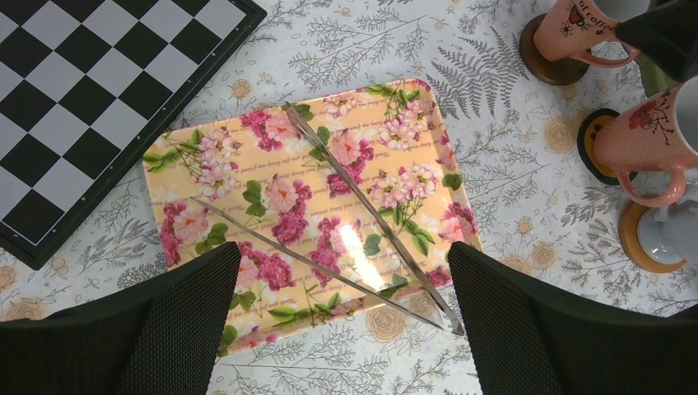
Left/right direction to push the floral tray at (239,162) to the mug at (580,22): right.
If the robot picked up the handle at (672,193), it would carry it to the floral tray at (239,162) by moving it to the left in the frame.
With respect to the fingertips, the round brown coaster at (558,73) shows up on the right side of the frame.
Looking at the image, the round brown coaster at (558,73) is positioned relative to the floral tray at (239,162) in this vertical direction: up.
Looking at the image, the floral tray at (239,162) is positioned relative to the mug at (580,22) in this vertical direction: down.
